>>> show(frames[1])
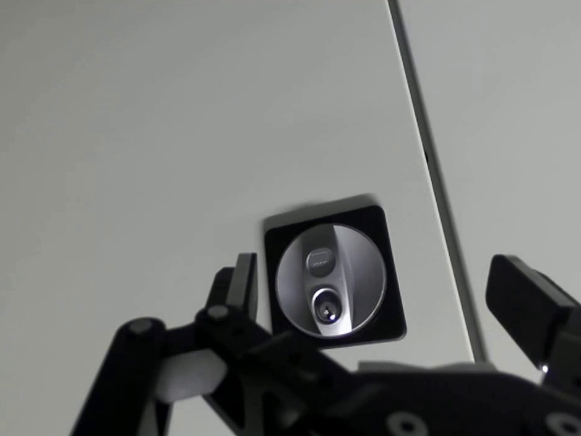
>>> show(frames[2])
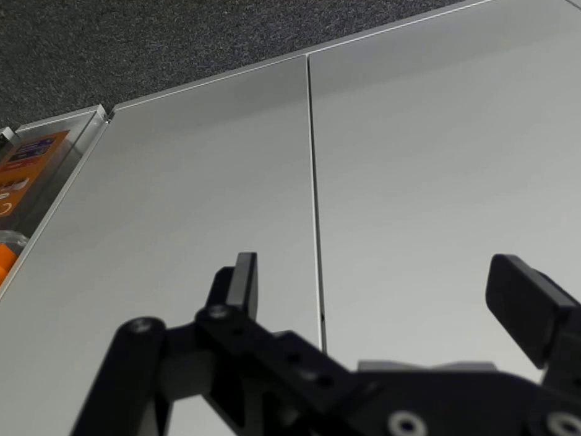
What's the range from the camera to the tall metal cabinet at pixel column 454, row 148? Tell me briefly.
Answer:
Depth: 74.5 cm.
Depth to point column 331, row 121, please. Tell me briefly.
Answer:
The depth is 93.5 cm.
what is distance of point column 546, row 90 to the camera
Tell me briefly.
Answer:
Around 79.5 cm.
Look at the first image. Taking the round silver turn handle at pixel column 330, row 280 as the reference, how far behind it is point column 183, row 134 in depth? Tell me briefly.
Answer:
Point column 183, row 134 sits 9.2 cm further back.
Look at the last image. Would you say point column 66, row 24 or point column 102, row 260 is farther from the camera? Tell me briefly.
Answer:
The farther one is point column 66, row 24.
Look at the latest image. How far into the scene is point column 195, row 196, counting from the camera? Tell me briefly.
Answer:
Estimated at 86.7 cm.
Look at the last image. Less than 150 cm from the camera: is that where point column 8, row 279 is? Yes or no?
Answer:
yes
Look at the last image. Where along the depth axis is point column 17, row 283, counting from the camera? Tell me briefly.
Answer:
It's roughly 82.7 cm from the lens.
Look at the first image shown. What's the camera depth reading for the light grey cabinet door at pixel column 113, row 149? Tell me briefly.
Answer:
The depth is 38.4 cm.
